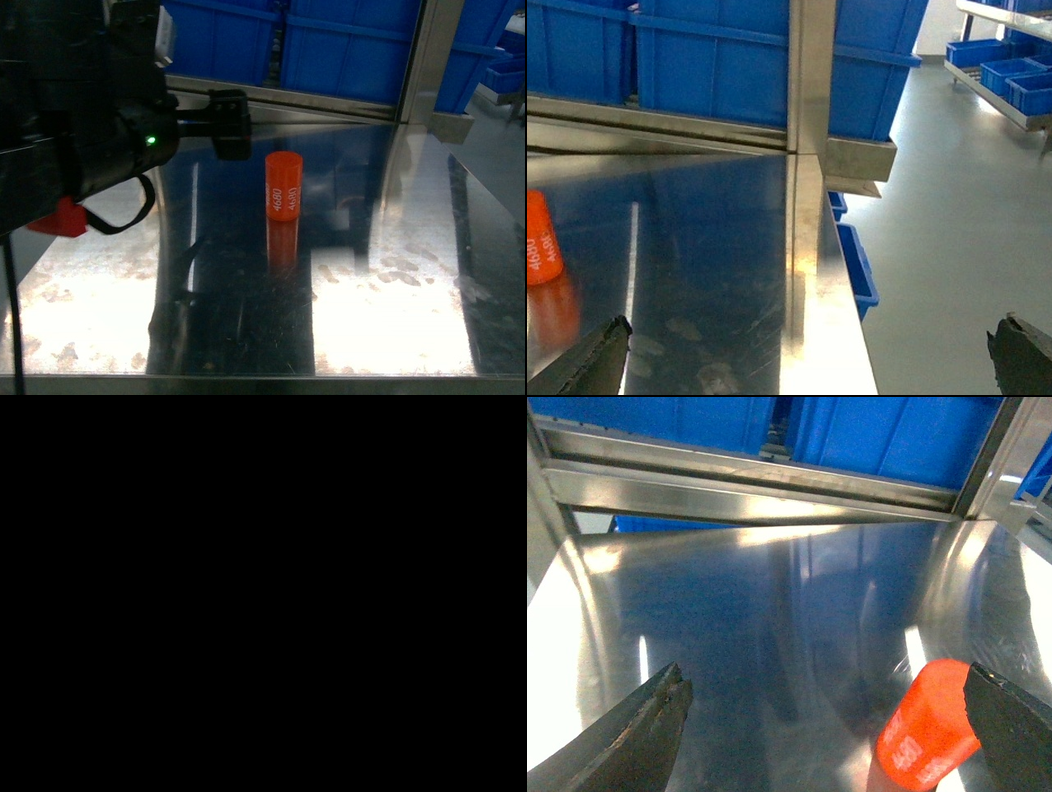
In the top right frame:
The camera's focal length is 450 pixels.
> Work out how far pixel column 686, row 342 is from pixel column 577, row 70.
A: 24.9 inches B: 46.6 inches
A
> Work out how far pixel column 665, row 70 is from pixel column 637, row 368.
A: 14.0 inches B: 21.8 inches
B
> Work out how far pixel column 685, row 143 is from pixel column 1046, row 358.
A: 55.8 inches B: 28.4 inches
B
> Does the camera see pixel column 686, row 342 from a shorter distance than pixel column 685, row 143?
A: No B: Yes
B
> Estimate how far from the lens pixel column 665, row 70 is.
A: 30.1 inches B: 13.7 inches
A
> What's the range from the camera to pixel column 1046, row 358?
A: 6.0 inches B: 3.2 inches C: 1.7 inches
B
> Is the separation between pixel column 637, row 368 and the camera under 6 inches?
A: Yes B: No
B
